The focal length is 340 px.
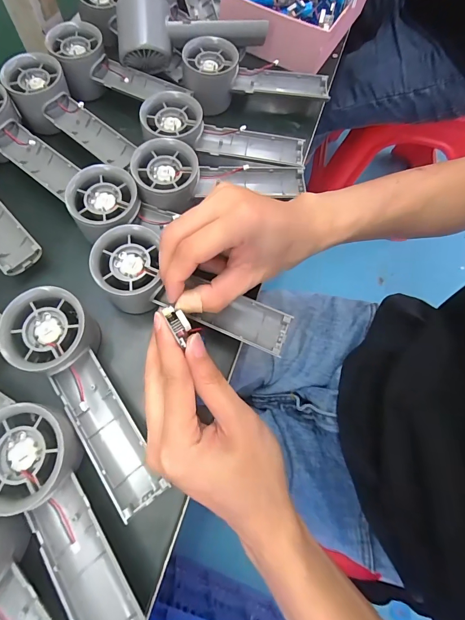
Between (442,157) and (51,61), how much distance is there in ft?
3.122

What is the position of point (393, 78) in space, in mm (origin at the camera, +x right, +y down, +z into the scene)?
(309, -452, 637)

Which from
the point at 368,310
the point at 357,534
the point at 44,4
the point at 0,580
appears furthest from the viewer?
the point at 368,310

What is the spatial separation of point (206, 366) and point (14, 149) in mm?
276

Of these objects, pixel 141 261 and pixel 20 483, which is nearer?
pixel 20 483

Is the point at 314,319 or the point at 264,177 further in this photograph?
the point at 314,319

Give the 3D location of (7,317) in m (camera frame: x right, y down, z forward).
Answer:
(-0.157, 0.004, 0.223)

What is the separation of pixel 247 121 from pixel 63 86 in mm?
199

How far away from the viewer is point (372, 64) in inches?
25.22

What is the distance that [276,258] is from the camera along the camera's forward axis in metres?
0.236

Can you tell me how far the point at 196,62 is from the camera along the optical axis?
0.315 m

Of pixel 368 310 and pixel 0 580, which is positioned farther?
pixel 368 310

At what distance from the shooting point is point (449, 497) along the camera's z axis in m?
0.319

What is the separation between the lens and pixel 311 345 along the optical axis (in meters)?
0.444

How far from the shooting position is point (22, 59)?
10.98 inches

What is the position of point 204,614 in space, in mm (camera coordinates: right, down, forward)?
(-57, 516, 680)

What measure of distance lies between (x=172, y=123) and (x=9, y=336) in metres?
0.227

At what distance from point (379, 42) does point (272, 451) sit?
2.714 feet

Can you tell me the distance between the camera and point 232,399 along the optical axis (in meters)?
0.223

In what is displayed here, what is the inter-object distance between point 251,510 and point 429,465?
0.196m

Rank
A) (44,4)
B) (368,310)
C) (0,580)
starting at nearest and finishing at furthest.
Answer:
(0,580) → (44,4) → (368,310)

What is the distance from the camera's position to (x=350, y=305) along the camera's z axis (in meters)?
0.477

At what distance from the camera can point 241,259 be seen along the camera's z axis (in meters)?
0.237
